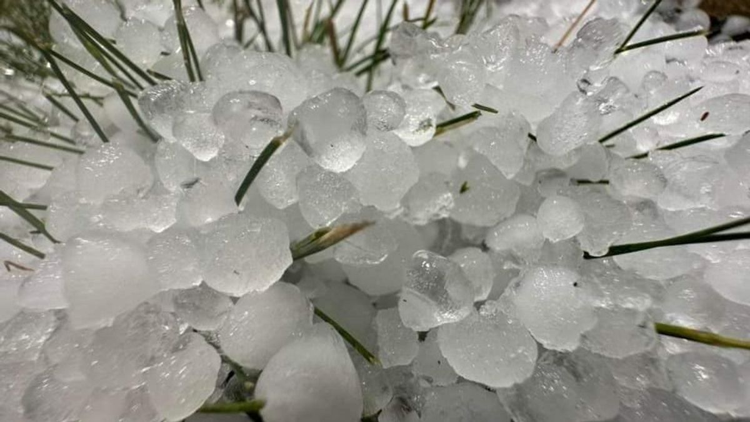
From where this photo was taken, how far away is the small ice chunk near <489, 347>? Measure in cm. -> 9.6 centimetres.
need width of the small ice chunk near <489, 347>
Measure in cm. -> 1.3 centimetres.
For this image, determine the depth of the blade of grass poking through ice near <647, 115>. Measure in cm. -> 11.3 centimetres.
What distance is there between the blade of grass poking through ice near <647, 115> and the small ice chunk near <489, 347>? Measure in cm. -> 4.4 centimetres.
